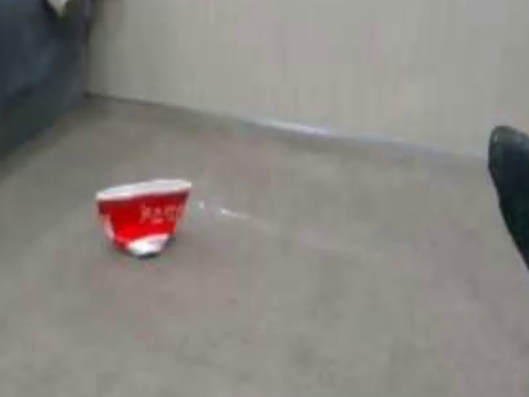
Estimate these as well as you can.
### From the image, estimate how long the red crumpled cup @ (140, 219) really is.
5.2 in.

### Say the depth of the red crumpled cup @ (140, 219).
40.7 in.

